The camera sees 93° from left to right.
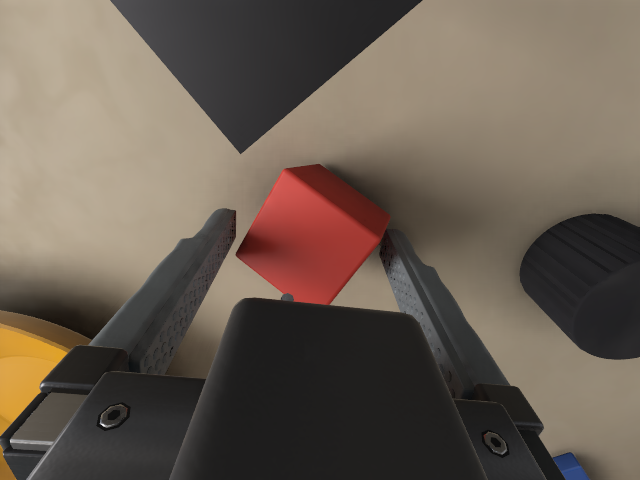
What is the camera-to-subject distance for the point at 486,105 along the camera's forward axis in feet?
0.523

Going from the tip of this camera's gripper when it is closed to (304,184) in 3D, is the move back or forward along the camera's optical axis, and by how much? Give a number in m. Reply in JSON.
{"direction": "back", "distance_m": 0.039}

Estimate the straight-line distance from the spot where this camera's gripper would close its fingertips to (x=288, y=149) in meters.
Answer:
0.049

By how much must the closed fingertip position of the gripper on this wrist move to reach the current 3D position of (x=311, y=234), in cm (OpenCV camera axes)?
(0.2, 0.2, -3.4)

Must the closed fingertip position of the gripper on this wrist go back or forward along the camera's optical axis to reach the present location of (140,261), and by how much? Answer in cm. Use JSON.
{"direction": "forward", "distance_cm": 4.0}

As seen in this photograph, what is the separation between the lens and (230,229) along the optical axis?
0.152 metres

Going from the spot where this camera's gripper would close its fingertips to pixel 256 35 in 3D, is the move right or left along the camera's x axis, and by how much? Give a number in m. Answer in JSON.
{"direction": "left", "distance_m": 0.026}

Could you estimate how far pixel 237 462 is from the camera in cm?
2.8

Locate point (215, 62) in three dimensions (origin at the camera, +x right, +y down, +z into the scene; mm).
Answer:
(-53, -90, 154)

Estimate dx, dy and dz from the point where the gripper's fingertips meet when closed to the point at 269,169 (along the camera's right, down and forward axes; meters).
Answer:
(-0.024, -0.037, 0.009)

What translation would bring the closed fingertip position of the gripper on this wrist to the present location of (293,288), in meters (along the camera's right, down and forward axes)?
(-0.007, 0.027, -0.024)

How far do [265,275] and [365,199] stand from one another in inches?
2.64

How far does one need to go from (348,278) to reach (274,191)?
0.050 metres

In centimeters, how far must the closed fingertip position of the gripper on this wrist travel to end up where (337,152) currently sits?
4.8

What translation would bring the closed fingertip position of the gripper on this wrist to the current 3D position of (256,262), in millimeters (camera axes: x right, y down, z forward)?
(-25, 15, -22)

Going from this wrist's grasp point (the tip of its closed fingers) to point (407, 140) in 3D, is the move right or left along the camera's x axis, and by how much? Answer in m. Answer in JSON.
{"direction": "right", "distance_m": 0.054}

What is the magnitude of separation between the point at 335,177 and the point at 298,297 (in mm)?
69

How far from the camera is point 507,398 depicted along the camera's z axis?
0.076 meters

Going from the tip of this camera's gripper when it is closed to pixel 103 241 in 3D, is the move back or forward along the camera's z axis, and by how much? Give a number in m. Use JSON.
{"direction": "forward", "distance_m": 0.033}

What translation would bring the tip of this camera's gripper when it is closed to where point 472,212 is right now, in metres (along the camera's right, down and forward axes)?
(0.098, -0.013, 0.017)
